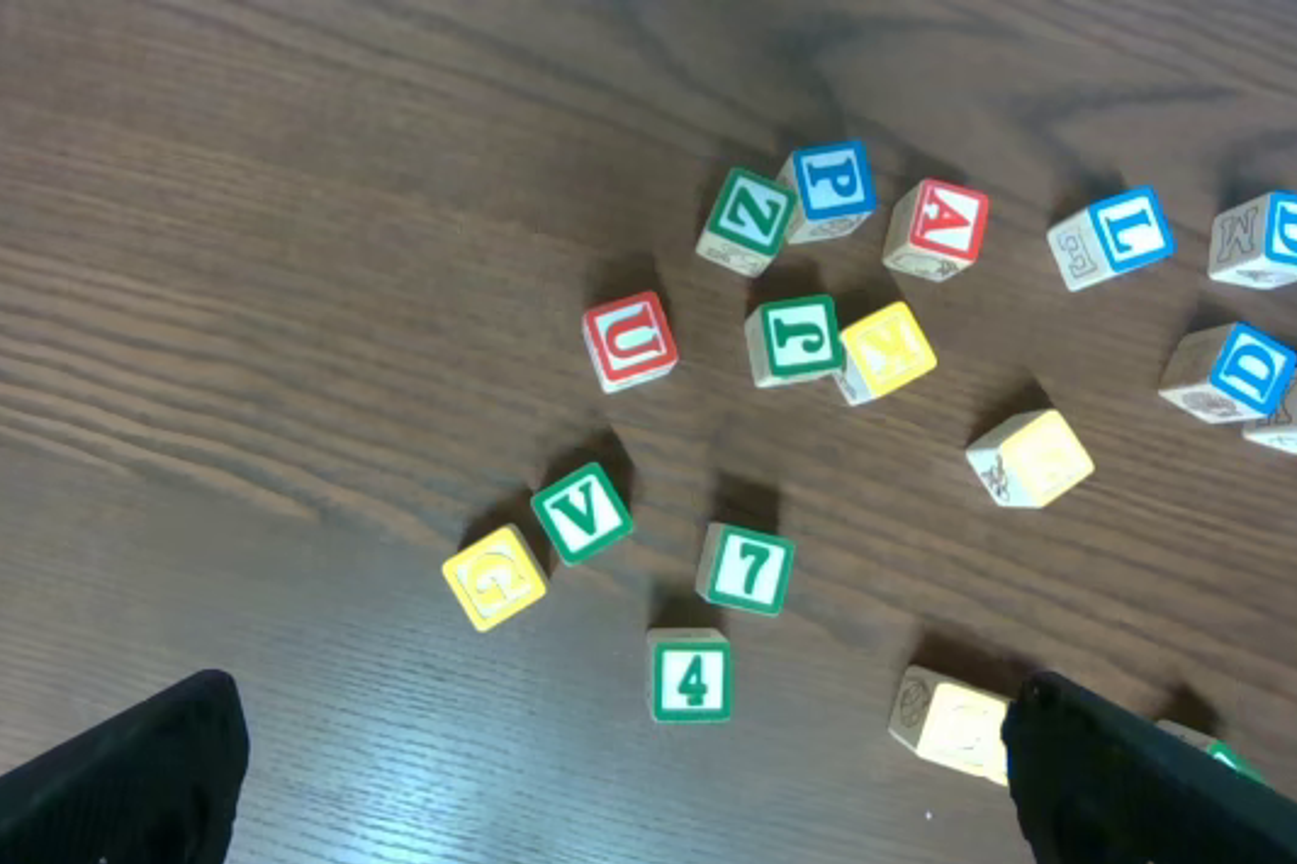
If tape were laid horizontally from the left edge of the picture, which would it reach only using more tape, the yellow block at (891,356) or the wooden block at (1276,232)?
A. the yellow block
B. the wooden block
B
Which side of the frame should the arm head for if it wants to touch the yellow block at (891,356): left or right?
A. left
B. right
B
For the wooden block at (1276,232) to come early in a sideways sweep across the picture, which side should the sweep start on, right or left?
A. right
B. left
A
